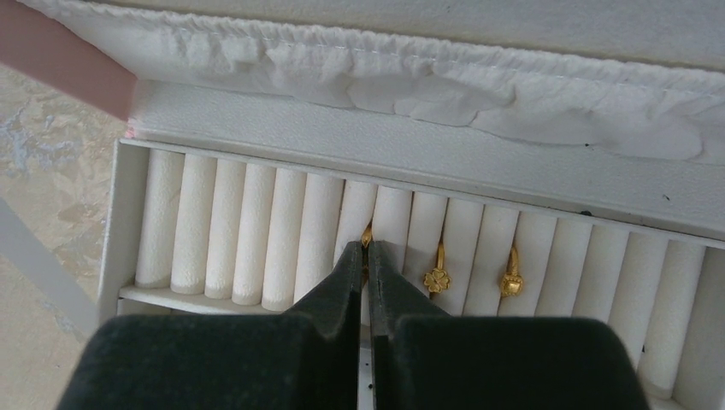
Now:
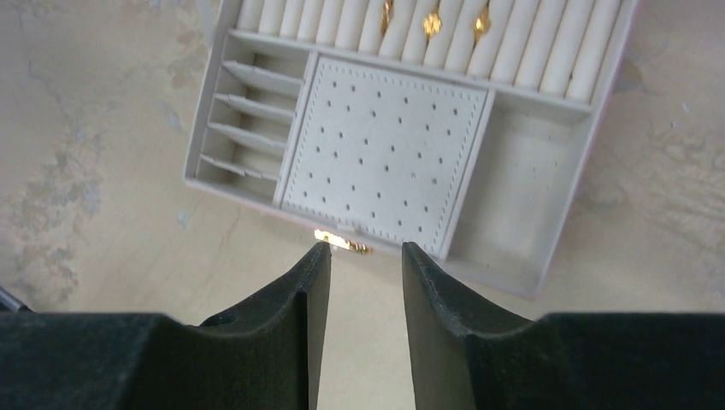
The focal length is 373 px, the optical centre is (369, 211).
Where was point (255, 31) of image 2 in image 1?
[165, 286]
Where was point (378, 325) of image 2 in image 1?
out of view
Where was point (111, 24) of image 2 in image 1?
out of view
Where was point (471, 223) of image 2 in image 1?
out of view
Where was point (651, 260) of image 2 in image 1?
out of view
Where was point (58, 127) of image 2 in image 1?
out of view
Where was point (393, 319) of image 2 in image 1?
out of view
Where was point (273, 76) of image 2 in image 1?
hidden
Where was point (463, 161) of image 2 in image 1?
out of view
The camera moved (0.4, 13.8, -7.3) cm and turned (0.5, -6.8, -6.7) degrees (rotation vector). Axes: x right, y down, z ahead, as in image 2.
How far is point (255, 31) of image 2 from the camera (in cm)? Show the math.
Match in image 1: (165, 286)
Lens distortion: small
With the camera's turn undone = (165, 286) rotated by (-0.5, 6.8, 6.7) degrees = (212, 265)
Disparity in y = 265 - 31 = 234 px
Pixels from centre = 265 - 211 = 54 px
Depth = (focal length · move down - pixels from centre · move ahead) / disparity = (373 · 13.8 - 54 · (-7.3)) / 234 = (5147.4 - (-394.2)) / 234 = 5541.6 / 234 = 23.7 cm
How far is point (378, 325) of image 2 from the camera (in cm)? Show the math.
Match in image 1: out of view, so can't triangulate
Depth ≈ 30.0 cm
